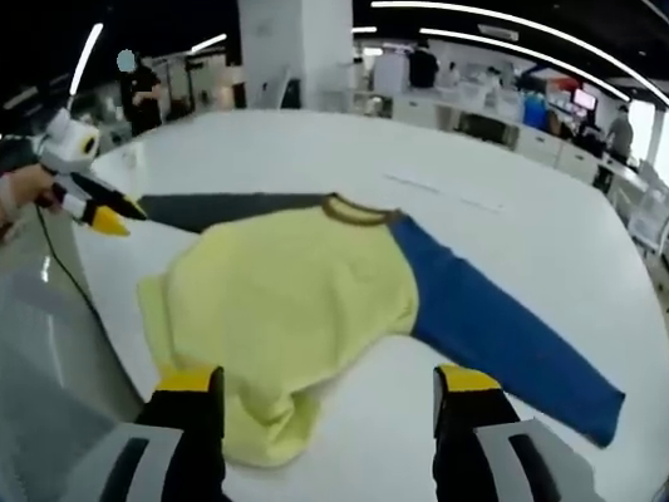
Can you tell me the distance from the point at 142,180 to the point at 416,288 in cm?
79.5

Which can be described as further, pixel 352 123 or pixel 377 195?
pixel 352 123

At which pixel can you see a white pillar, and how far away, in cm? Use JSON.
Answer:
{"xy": [295, 33], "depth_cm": 214.0}

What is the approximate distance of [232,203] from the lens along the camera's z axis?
470 millimetres

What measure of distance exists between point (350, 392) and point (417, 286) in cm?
14.8

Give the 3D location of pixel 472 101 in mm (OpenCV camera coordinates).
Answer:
(1190, -1285, 1799)

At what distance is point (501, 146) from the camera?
8.104ft

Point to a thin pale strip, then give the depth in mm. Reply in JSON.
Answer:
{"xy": [439, 192], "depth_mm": 504}

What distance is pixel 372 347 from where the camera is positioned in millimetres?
244

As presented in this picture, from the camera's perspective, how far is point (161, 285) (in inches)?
11.77

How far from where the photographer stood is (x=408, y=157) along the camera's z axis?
664mm

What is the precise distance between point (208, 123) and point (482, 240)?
1.450 m

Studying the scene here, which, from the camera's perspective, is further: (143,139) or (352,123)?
(143,139)

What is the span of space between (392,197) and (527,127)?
2.049 m

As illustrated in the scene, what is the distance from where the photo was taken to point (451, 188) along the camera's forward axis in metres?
0.517

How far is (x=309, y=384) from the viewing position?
19.1 cm

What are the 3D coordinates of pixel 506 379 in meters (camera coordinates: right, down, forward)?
(0.170, 0.125, 0.199)

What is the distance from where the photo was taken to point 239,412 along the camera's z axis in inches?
6.65

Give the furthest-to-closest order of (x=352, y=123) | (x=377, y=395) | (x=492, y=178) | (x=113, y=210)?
(x=352, y=123) → (x=492, y=178) → (x=113, y=210) → (x=377, y=395)
